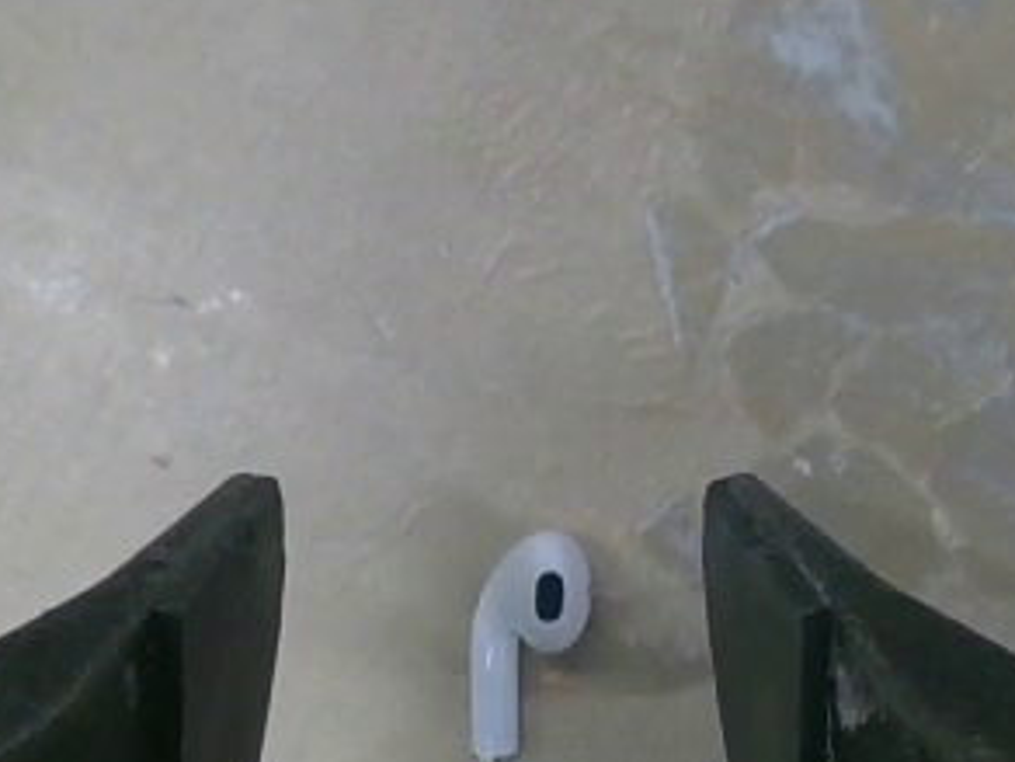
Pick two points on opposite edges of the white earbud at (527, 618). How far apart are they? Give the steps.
Real span ≈ 3.0 cm
Opposite edges: (473, 729), (569, 536)
Span in pixels = sqrt((569 - 473)^2 + (729 - 536)^2) = 216 px
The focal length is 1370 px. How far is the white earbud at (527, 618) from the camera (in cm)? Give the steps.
Distance from the camera = focal length * real span / span in pixels = 1370 * 3.0 / 216 = 19.0 cm
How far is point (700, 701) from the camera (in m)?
0.186
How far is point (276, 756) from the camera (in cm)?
19.0
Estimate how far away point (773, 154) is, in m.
0.188
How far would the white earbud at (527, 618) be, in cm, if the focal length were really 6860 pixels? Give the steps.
Distance from the camera = focal length * real span / span in pixels = 6860 * 3.0 / 216 = 95.3 cm
